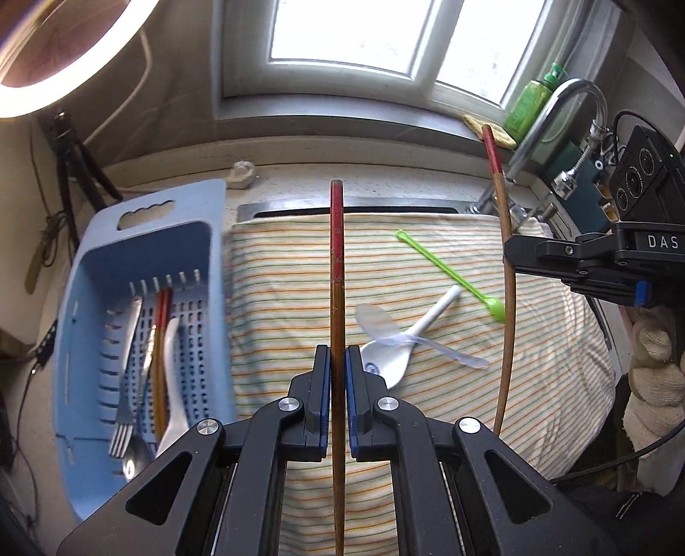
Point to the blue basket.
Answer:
(98, 256)

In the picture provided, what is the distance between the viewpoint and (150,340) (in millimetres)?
208

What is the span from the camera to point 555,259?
0.102 metres

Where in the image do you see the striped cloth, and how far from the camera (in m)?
(556, 363), 0.238 m

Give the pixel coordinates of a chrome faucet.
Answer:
[556, 111]

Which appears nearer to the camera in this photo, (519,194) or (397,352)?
(397,352)

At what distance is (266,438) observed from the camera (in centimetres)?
6.1

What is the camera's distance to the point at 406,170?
17.43 inches

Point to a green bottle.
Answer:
(531,102)

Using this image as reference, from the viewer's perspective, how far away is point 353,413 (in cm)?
7.7

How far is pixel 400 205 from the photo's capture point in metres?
0.379

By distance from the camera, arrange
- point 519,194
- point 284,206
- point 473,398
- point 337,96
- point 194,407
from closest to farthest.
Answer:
point 194,407 < point 473,398 < point 284,206 < point 337,96 < point 519,194

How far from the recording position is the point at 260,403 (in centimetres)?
18.6

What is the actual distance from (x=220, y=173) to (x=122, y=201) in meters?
0.174

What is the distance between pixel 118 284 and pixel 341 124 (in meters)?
0.381

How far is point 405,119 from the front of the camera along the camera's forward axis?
1.286 ft

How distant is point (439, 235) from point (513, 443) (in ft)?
0.860

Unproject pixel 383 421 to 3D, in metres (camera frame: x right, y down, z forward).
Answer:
(0.014, 0.043, 0.073)

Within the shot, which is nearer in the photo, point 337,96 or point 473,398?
point 473,398

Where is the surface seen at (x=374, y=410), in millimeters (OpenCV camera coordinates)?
(12, 40, 76)

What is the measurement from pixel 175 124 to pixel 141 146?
0.069 meters
